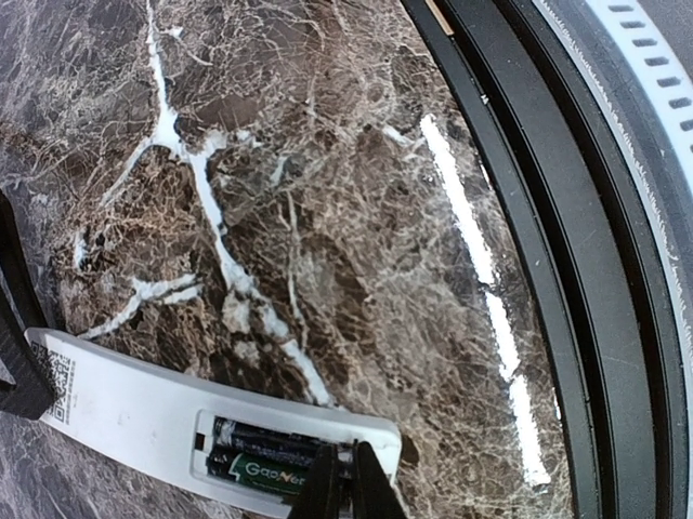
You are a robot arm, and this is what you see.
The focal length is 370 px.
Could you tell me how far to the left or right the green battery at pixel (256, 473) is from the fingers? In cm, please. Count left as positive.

2.7

